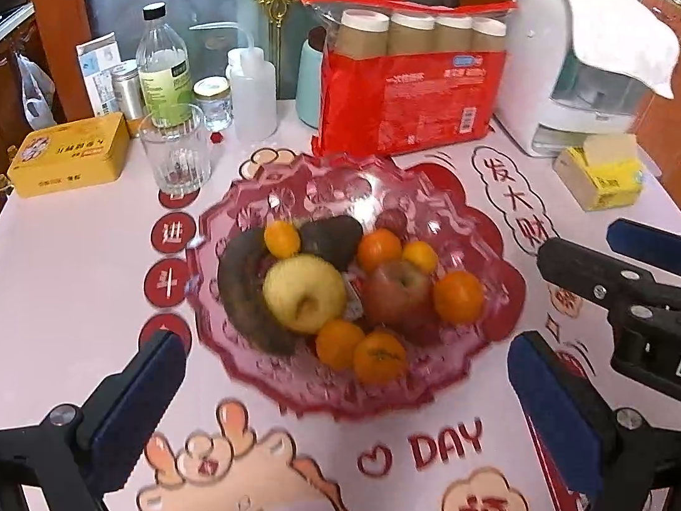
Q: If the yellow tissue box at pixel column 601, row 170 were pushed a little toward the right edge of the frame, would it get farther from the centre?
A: Yes
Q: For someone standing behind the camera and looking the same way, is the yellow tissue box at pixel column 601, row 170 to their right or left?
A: Right
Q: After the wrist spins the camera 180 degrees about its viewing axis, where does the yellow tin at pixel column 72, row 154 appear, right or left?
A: Right
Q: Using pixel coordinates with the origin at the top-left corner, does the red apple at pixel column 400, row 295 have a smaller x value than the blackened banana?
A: No
